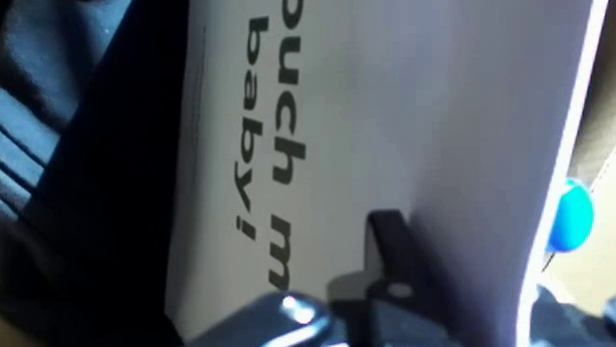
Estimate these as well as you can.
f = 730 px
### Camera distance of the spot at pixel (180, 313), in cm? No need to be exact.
Depth: 34 cm.

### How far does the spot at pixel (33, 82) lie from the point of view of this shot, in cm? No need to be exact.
I'd estimate 34 cm.

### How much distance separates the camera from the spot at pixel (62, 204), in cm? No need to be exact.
33 cm, roughly.

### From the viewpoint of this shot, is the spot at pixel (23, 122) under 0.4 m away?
yes

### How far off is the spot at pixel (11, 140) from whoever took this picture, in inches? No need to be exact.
Close to 13 in.

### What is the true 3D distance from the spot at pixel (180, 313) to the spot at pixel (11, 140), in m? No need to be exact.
The distance is about 0.11 m.

